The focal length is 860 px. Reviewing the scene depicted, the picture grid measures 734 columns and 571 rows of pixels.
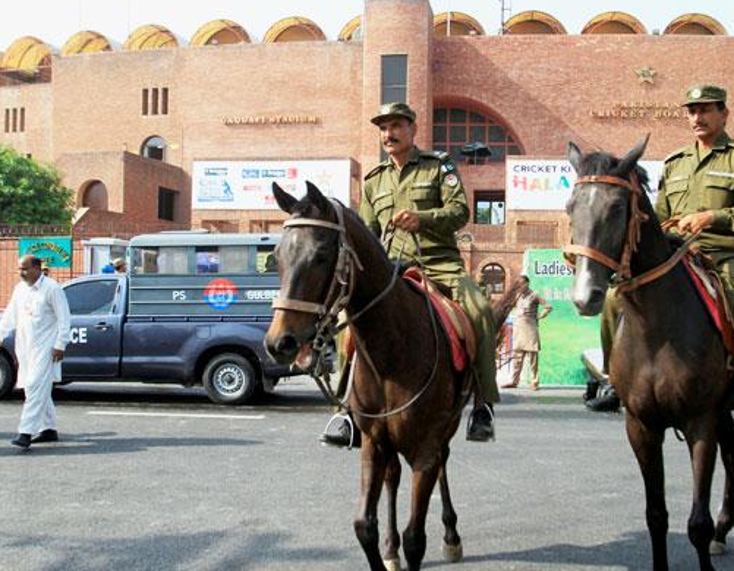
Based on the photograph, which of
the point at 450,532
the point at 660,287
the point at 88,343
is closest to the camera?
the point at 660,287

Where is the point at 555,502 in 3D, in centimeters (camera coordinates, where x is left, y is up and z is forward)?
(-143, -165, 657)

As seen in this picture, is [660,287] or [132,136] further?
[132,136]

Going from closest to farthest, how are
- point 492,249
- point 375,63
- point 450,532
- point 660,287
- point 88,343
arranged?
point 660,287 < point 450,532 < point 88,343 < point 492,249 < point 375,63

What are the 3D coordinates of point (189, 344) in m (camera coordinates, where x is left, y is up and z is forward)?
(2.64, -0.88, 12.78)

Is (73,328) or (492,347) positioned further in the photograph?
(73,328)

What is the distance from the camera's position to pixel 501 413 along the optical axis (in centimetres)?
1193

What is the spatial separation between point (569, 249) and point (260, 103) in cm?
5248

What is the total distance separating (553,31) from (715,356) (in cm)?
6430

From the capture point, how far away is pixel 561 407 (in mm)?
12647

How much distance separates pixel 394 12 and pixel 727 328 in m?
46.9

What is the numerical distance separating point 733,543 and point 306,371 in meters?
3.51

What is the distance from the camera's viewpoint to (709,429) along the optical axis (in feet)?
13.7

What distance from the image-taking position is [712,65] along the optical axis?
2013 inches

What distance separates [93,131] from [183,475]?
180 feet

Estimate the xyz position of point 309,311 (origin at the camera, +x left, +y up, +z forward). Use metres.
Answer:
(0.22, -0.10, 3.36)

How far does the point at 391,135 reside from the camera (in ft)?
16.0

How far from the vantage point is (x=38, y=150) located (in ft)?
204

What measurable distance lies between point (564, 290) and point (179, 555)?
11.4m

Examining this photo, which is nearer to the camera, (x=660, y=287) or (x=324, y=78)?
(x=660, y=287)

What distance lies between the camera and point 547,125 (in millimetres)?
51611

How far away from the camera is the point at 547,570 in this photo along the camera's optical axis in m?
4.93

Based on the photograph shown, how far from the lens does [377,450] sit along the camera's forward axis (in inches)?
161
